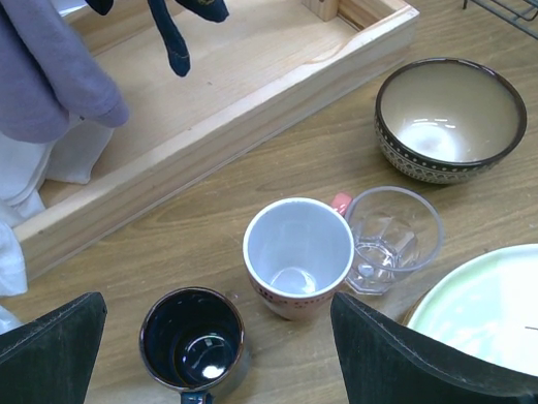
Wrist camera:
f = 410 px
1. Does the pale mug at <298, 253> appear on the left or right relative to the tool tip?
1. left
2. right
2
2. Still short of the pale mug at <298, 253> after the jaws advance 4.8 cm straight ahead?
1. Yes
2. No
1
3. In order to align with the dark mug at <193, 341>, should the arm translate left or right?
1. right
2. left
2
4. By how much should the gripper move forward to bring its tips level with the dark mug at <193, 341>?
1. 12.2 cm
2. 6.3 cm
2
